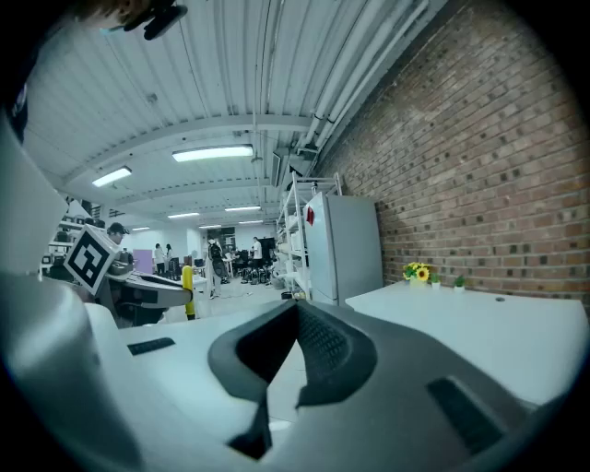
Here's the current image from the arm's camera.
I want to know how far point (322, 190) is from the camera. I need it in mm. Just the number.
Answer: 1797
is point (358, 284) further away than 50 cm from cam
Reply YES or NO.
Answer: YES
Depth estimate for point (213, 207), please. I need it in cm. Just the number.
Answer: 389.7
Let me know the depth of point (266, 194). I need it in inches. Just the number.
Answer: 152.5
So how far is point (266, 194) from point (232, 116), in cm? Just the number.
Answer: 250.8
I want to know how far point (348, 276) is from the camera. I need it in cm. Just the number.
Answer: 102.8
